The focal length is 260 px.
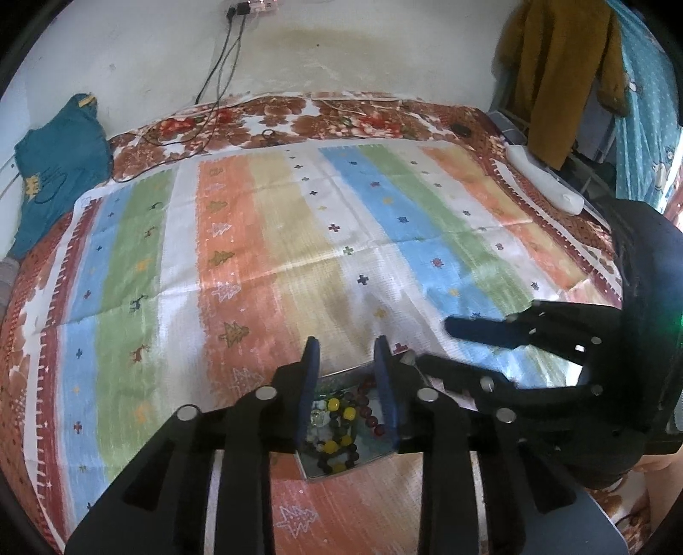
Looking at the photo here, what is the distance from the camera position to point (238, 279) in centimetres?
35.6

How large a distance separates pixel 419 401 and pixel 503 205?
743mm

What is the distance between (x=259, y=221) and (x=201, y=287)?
0.524ft

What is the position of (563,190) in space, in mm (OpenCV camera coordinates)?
(807, -339, 682)

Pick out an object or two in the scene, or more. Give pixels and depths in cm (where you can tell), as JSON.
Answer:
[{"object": "striped bed cover", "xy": [265, 239], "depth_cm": 41.0}, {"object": "shallow metal tray", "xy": [325, 472], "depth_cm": 21.5}, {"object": "mixed bead strand", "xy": [337, 416]}]

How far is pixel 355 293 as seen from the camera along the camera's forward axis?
368 mm

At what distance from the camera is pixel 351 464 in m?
0.22

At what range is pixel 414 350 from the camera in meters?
0.32

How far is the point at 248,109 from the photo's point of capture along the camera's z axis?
0.71 metres

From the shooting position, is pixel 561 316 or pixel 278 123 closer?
pixel 561 316

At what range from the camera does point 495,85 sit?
0.90 meters

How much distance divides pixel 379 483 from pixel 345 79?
3.760 feet

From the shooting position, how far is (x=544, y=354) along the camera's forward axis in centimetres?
33.5

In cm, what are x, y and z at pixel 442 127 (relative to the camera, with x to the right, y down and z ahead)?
(38.4, -61.7, 86.7)

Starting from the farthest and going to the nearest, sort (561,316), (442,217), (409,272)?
(442,217)
(409,272)
(561,316)

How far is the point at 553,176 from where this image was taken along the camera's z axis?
2.459ft

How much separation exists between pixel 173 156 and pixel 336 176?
1.559 ft

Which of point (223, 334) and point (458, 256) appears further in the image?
point (458, 256)
